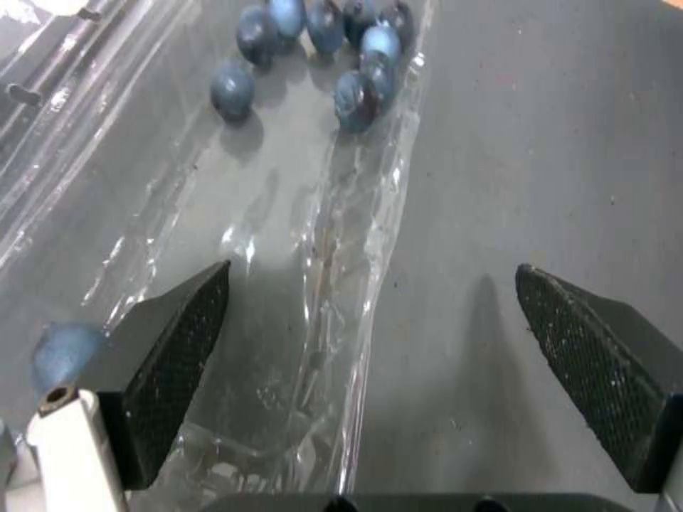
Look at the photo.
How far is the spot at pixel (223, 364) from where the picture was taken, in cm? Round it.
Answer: 11 centimeters
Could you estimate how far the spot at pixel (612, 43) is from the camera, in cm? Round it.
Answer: 22 centimeters
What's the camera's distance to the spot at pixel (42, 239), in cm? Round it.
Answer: 13 centimeters
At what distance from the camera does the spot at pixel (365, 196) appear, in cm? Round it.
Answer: 15 centimeters
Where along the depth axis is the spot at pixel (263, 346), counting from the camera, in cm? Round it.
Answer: 12 centimeters
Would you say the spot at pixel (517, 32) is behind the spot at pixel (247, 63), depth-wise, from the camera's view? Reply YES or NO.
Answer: YES
